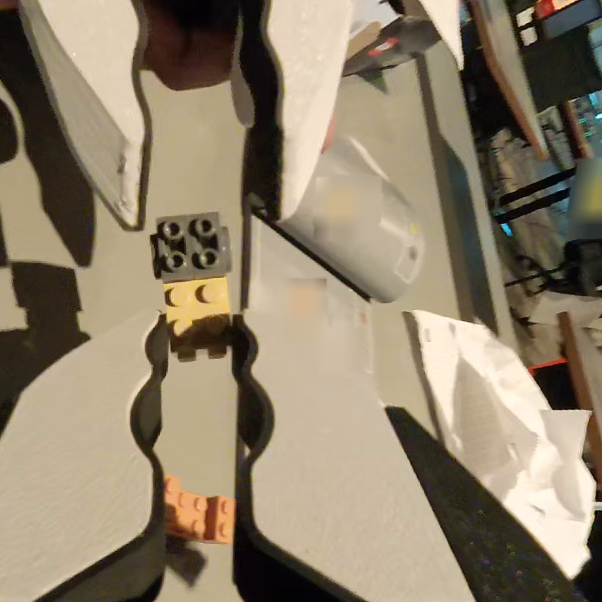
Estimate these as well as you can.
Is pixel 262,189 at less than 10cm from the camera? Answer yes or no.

no

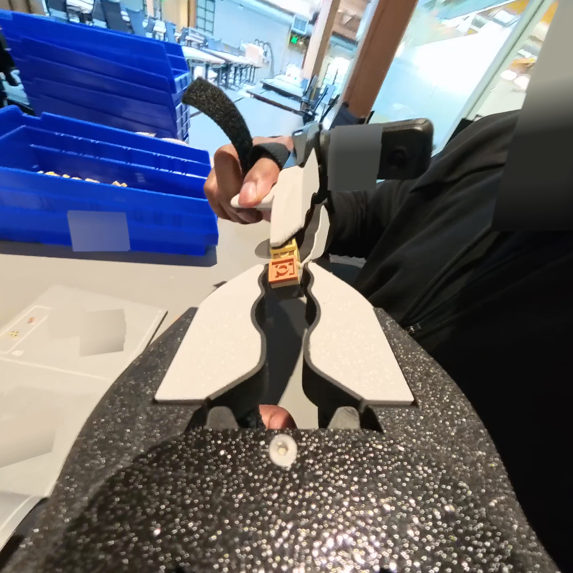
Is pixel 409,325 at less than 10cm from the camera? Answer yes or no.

no

